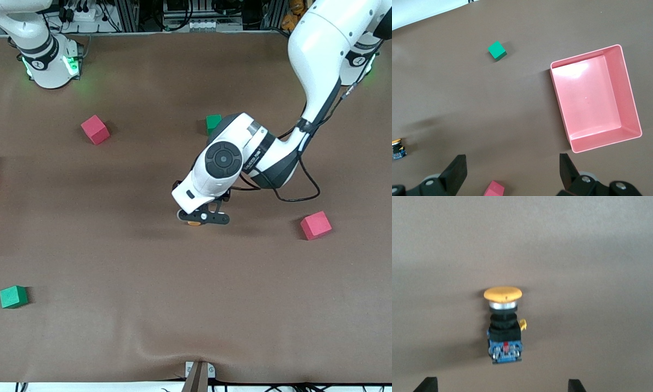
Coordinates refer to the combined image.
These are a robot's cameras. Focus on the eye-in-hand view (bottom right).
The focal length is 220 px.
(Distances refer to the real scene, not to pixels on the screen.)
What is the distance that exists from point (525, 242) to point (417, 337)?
15.6cm

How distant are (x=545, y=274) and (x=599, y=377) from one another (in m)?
0.159

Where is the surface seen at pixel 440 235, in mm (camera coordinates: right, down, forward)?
(-80, -58, 219)

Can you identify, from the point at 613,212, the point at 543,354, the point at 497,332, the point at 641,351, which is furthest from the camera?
the point at 641,351

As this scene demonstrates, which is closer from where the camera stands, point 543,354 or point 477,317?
point 477,317

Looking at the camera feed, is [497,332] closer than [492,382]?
Yes

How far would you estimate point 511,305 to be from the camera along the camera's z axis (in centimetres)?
21.9

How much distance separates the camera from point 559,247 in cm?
24.4

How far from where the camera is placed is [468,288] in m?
0.236

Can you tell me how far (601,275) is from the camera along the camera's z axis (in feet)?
0.854

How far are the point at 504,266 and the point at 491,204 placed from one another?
2.42 inches

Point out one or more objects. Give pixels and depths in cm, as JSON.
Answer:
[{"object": "button", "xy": [502, 325], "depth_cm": 22.4}]

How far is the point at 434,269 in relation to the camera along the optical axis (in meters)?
0.225

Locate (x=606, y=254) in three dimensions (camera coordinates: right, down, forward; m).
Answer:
(0.095, -0.045, 0.256)

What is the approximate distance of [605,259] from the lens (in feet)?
0.843

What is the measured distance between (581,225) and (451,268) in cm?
14.5

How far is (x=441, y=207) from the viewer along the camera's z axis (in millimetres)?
214

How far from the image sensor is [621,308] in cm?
27.5
